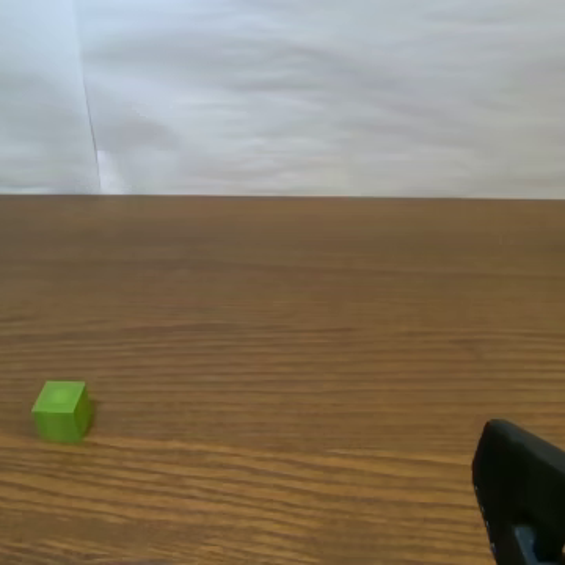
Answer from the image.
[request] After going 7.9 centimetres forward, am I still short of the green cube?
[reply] Yes
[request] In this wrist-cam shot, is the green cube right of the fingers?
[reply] No
